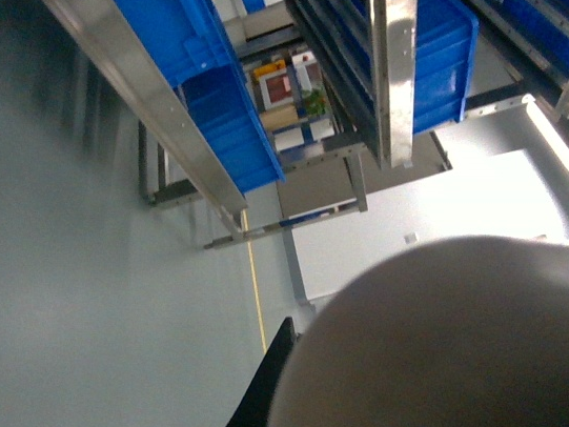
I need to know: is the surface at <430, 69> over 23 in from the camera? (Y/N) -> Y
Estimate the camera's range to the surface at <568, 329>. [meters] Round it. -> about 0.07 m
